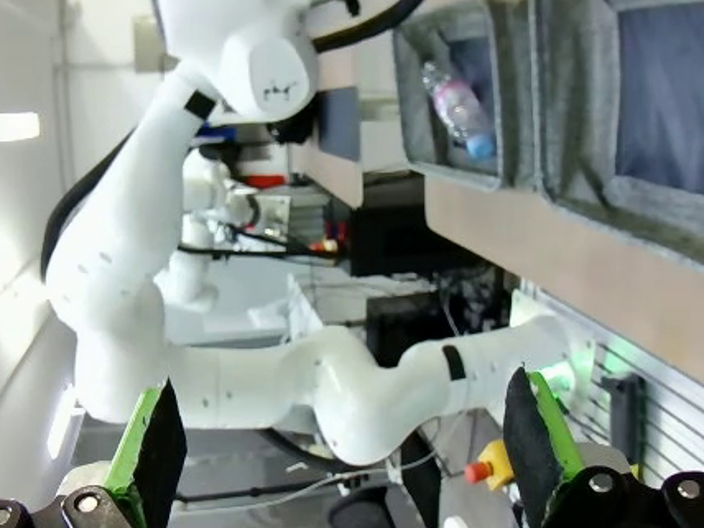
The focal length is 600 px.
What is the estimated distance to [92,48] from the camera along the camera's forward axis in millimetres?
4759

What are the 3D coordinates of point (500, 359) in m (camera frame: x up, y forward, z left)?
(-0.140, 0.868, -0.220)

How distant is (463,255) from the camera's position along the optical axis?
2.107 metres

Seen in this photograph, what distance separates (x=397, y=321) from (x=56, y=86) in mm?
3558

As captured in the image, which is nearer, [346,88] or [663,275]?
[663,275]

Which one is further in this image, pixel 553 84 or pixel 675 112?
pixel 553 84

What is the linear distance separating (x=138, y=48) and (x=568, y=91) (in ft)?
16.692

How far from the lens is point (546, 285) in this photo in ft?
2.285

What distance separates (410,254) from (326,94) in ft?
2.048

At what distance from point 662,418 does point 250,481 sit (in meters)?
3.503

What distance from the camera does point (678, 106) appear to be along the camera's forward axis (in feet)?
1.464

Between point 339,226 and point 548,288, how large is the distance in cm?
138.3

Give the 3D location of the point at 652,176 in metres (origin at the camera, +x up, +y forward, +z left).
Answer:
(0.074, 0.493, -0.269)

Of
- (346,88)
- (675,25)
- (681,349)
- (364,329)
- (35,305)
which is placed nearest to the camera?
(675,25)

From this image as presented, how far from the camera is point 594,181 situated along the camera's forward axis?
1.810ft

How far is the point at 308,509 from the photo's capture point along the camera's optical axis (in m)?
3.657

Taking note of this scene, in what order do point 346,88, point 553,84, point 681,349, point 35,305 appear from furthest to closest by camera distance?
point 35,305 → point 346,88 → point 553,84 → point 681,349

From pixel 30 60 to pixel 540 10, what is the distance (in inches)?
170.08

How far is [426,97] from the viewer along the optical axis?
0.870 meters

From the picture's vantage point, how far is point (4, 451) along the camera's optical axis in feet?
9.337

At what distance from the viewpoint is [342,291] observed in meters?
3.087

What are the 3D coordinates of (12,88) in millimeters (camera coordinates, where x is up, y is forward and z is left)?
(1155, 3446, 2229)

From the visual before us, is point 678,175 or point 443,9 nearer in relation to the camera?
point 678,175
